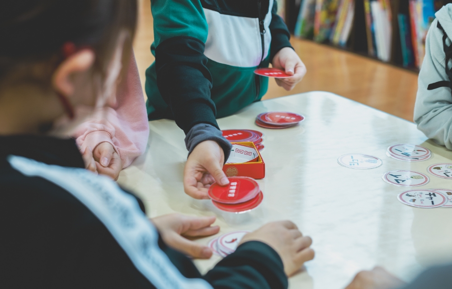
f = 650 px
### Any idea how wide the grey hoodie sleeve at (207, 135) is? Use cm.
7.3

### I'm trying to tell which is farther from the camera, the white round card at (422, 198) or the pink sweater sleeve at (120, 121).
pink sweater sleeve

### How far do you reckon the grey hoodie sleeve at (207, 135) is from the pink sweater sleeve at (120, 121)? Use cm.
20.8

### Is the book on shelf at (406, 40) nearer to the camera than the grey hoodie sleeve at (207, 135), or the other way round?
grey hoodie sleeve

### Give me the depth of the pile of cards face down at (236, 195). Use cm.
93.8

